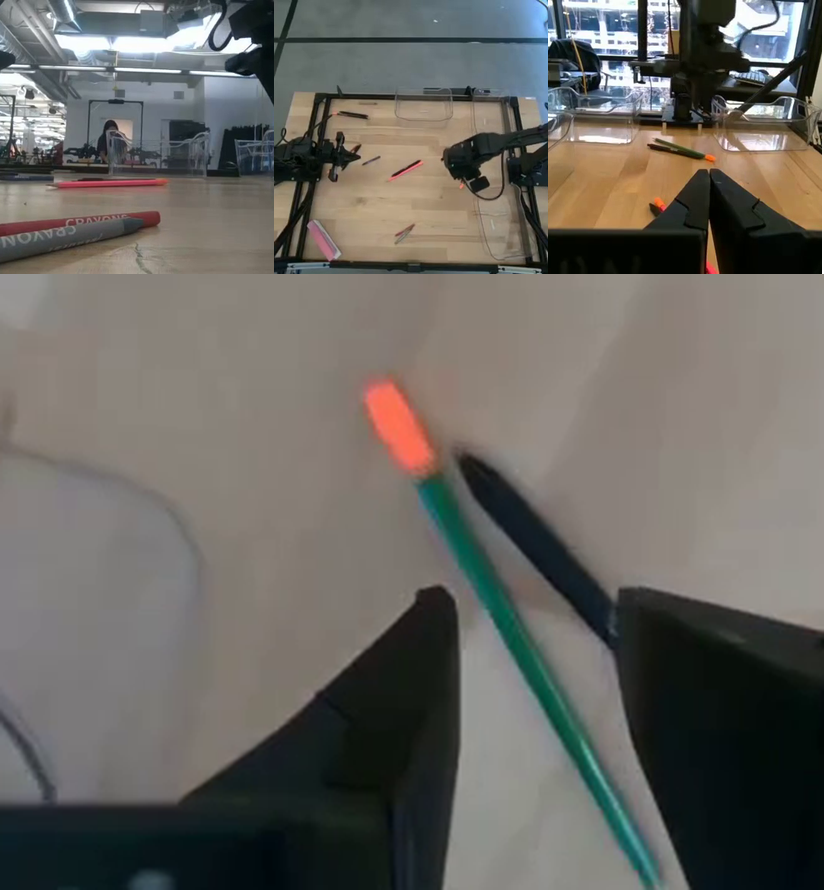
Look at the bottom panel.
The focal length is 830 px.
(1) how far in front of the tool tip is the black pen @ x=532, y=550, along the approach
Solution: About 0.108 meters, forward only.
